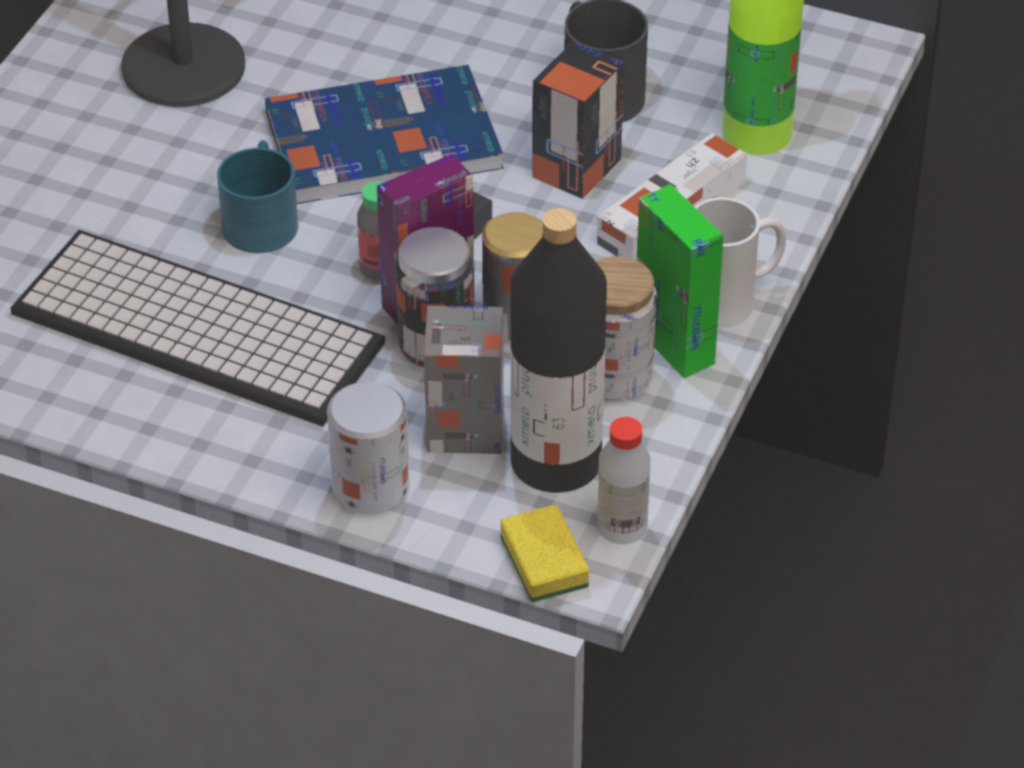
Operator: Estimate depth: the can at (368, 447). I need it in meters. A rough figure will do. Return JSON.
Robot: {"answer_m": 2.8}
Operator: Determine whether the point at (942, 504) or the mug at (258, 199) is closer to the camera. Return JSON.
Robot: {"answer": "mug at (258, 199)"}
Operator: Report the depth value at the box at (681, 277). I need it in meters. A rough figure will do. Return JSON.
Robot: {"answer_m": 2.9}
Operator: Determine whether the point at (297, 75) is positioned at a distance of less than 2 meters from the camera. Return JSON.
Robot: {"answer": false}
Operator: How far into the scene is the point at (481, 274), counting from the camera? I need it in meters. A rough figure will do. Return JSON.
Robot: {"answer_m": 3.1}
Operator: Calculate the distance from the can at (368, 447) to the mug at (258, 199). I need it in meters. A rough figure will do. Return JSON.
Robot: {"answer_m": 0.4}
Operator: How far off is the point at (444, 394) from whoever took this picture? I need it in meters. A rough figure will do. Return JSON.
Robot: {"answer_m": 2.8}
